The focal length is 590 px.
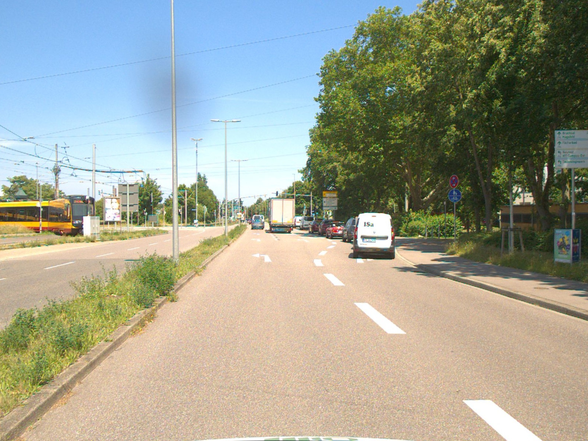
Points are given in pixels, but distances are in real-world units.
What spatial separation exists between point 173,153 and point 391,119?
112 ft

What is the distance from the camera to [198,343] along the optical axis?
740 centimetres

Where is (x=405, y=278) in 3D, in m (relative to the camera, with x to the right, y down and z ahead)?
(3.08, 1.53, 16.48)

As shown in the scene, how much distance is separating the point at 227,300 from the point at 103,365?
5.23m

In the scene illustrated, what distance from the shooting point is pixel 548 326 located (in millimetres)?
9116

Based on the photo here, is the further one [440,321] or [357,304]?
[357,304]

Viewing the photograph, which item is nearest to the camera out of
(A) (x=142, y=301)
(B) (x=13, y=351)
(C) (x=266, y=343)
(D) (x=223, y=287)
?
(B) (x=13, y=351)

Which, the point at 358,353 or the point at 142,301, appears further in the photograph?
the point at 142,301

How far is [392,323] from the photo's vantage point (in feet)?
29.2

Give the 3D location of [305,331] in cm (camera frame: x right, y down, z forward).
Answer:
(16, 148, 831)

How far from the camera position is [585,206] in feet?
98.3

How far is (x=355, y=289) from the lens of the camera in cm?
1341

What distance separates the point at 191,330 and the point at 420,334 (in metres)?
3.18

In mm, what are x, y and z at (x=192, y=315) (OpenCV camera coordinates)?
(-1663, 1470, 9649)

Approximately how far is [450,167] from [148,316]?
1300 inches

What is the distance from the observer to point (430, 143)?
3724 cm

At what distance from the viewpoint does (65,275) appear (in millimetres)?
17158

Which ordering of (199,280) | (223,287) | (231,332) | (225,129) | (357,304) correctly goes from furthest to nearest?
(225,129) > (199,280) > (223,287) > (357,304) > (231,332)

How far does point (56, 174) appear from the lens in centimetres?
7751

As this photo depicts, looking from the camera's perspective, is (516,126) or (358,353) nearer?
(358,353)

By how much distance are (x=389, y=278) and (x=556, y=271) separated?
4425 millimetres

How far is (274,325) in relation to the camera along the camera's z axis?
8.64 metres

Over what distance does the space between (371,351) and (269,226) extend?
223 feet
